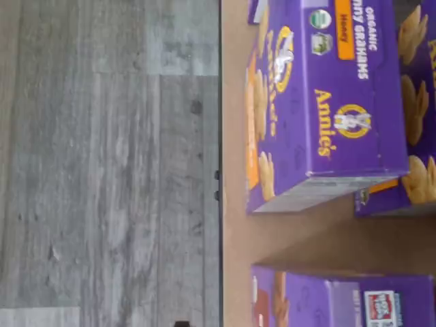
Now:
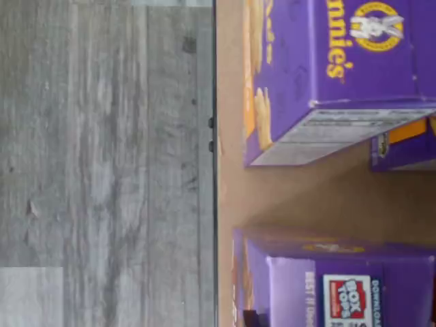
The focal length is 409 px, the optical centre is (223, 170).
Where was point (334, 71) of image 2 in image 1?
[323, 151]
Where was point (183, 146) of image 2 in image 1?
[190, 195]
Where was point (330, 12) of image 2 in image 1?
[320, 111]
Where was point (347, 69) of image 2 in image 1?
[332, 150]
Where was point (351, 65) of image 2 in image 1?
[335, 147]
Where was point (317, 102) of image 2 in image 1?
[312, 173]
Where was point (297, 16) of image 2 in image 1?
[296, 110]
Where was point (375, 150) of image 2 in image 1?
[358, 199]
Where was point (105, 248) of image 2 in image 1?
[120, 289]
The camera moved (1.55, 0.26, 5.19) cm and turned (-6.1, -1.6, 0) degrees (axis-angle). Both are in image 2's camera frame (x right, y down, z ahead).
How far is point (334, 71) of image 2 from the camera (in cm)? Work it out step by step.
Same point in image 1: (323, 151)
Lens distortion: small
With the camera's turn undone = (323, 151) rotated by (6.1, 1.6, 0) degrees = (336, 107)
Shift in y = 107 - 71 = 36 px
Pixels from centre = 107 - 170 = -63 px
Depth = (focal length · move down - pixels from centre · move ahead) / shift = (409 · 0.26 - (-63) · 5.19) / 36 = (106.34 - (-326.97)) / 36 = 433.31 / 36 = 12.0 cm
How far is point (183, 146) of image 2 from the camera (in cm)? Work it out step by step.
Same point in image 1: (190, 195)
Lens distortion: small
With the camera's turn undone = (190, 195) rotated by (6.1, 1.6, 0) degrees = (202, 151)
Shift in x = 202 - 183 = 19 px
Pixels from centre = 202 - 223 = -21 px
Depth = (focal length · move right - pixels from centre · move ahead) / shift = (409 · 1.55 - (-21) · 5.19) / 19 = (633.95 - (-108.99)) / 19 = 742.94 / 19 = 39.1 cm
